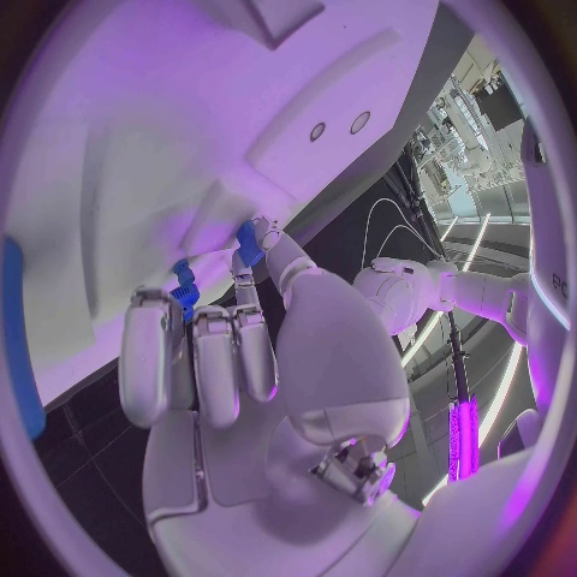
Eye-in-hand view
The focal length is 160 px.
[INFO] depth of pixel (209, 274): 18.8 cm
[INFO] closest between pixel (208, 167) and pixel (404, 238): Pixel (208, 167)
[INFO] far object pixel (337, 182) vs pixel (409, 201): Pixel (409, 201)
